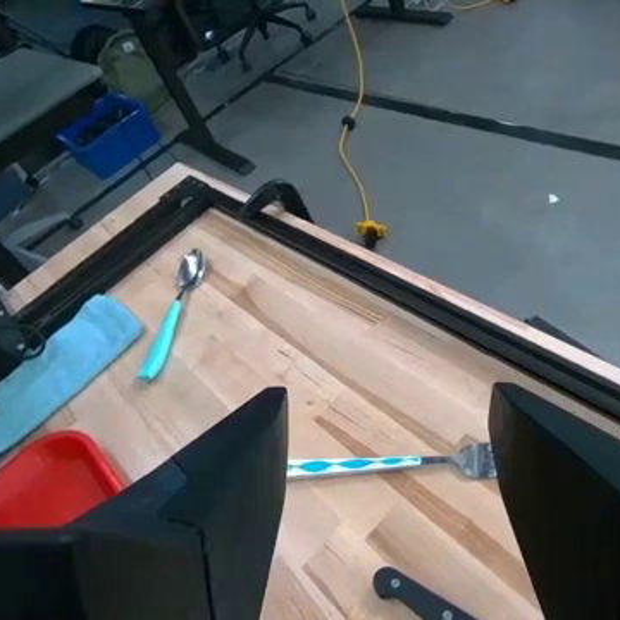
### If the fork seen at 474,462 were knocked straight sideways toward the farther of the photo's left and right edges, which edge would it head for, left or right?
Left

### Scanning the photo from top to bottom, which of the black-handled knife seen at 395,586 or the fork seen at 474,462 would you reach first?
The fork

